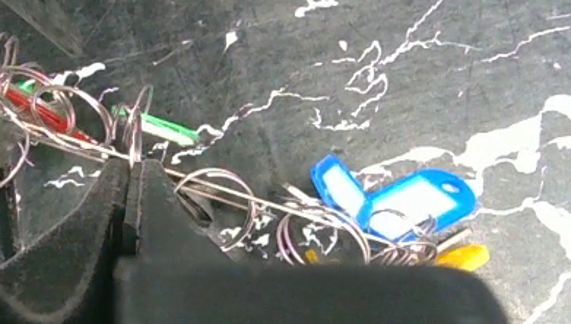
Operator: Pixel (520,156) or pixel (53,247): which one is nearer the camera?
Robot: Comparing pixel (520,156) and pixel (53,247), the smaller distance from the camera belongs to pixel (53,247).
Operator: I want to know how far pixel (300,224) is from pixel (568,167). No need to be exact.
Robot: The straight-line distance between pixel (300,224) and pixel (568,167) is 9 centimeters.
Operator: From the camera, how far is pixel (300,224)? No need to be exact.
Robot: Pixel (300,224) appears at a camera distance of 23 centimeters.
